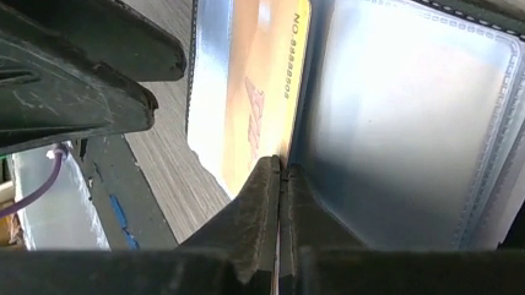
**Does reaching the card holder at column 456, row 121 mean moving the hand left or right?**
right

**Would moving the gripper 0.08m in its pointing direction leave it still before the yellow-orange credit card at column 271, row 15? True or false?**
false

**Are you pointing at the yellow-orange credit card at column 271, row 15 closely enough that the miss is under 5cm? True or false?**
true

